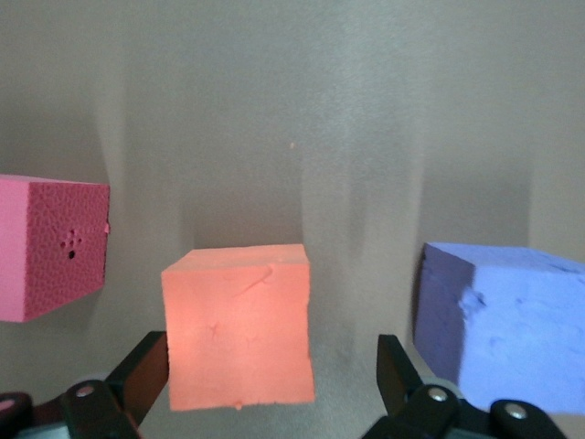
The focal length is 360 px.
Input: What is the purple block at column 500, row 329's position relative to the fingertips, in the tool frame? Roughly is fine. Write numbers in words.
Output: Right: ten centimetres, up: two centimetres, back: two centimetres
Input: Looking at the image, is the pinkish-red block at column 53, row 219 situated on the gripper's left or right?
Output: Left
Input: Distance from the end of the fingers to the orange block at column 236, row 302, please. Roughly is fine. Write numbers in words.
Output: Four centimetres
Input: Give the up/down error between the gripper's forward axis and the pinkish-red block at column 53, row 219, measured in the wrist camera view. Roughly is fine. Write numbers in words.
Output: Up: six centimetres
